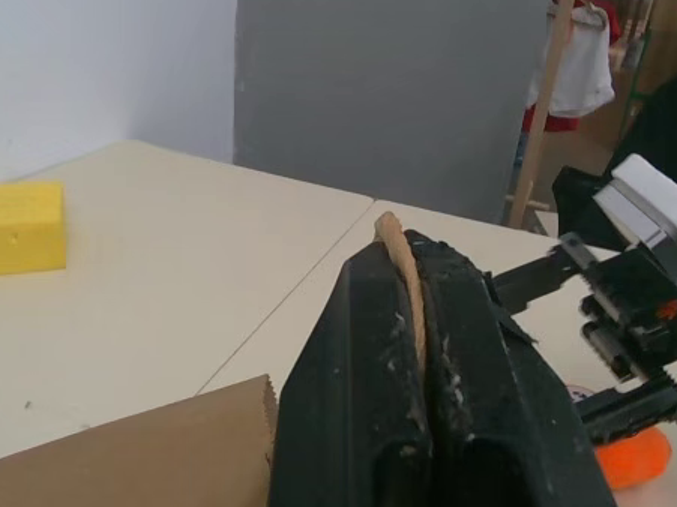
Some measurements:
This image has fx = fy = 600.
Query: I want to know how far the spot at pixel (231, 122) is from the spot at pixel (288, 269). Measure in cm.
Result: 54.6 cm.
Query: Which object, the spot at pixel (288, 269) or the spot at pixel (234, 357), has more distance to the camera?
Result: The spot at pixel (288, 269).
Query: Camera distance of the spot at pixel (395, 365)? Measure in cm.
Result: 6.3 cm.
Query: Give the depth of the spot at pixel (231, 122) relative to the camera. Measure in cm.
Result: 102.8 cm.
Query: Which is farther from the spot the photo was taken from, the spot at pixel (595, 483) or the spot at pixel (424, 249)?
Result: The spot at pixel (424, 249).
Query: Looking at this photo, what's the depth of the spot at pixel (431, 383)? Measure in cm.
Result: 6.3 cm.
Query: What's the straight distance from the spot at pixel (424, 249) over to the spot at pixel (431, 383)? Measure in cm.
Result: 2.5 cm.
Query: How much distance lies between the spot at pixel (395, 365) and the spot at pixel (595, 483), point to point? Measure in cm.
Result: 2.3 cm.
